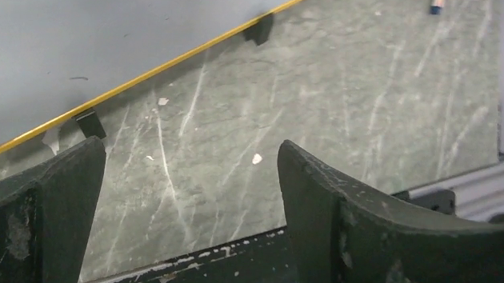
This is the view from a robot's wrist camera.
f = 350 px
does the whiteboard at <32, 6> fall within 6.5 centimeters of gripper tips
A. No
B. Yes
A. No

